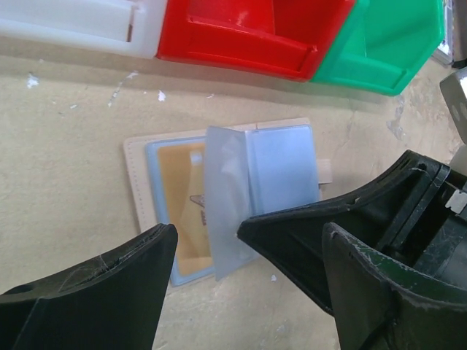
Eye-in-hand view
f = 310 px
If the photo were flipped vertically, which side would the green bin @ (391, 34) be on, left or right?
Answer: right
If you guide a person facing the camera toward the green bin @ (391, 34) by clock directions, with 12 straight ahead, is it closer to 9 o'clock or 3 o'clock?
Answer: 9 o'clock
